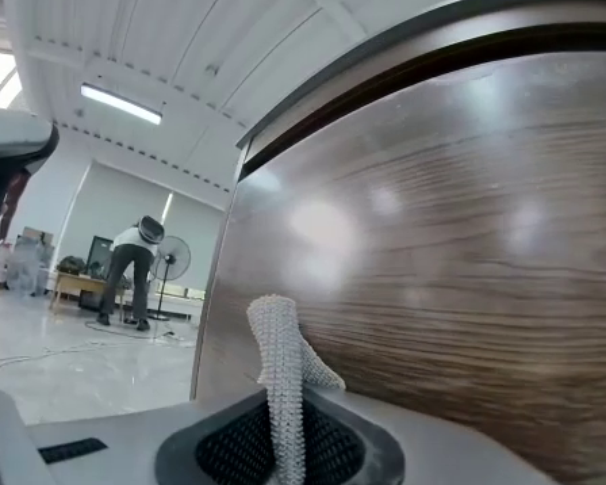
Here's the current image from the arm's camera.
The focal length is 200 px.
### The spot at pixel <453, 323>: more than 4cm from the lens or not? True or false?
true

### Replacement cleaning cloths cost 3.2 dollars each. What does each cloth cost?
3.2 dollars

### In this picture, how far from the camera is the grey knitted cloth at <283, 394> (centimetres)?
6.0

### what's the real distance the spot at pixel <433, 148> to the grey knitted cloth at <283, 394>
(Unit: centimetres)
12.8

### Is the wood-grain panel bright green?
No, it's brown and grey.

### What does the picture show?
A wide-angle view of a bright room with a pale textured cloth in front of a shiny wood-grain panel, and a person bending over near a fan in the background.

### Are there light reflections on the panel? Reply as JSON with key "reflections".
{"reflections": true}

